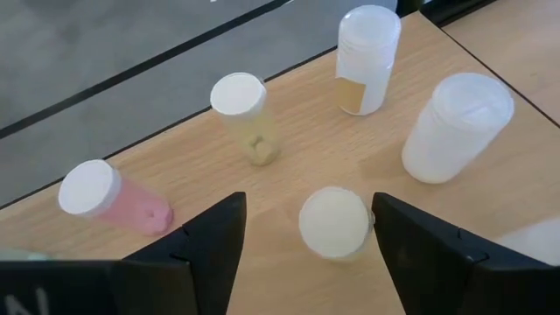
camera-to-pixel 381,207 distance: 3.7 inches
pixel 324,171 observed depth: 7.1 inches
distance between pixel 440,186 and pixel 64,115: 72.7 inches
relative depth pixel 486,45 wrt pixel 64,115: -48.7 inches
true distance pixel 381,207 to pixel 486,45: 10.0 inches
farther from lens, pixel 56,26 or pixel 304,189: pixel 56,26
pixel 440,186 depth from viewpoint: 6.4 inches
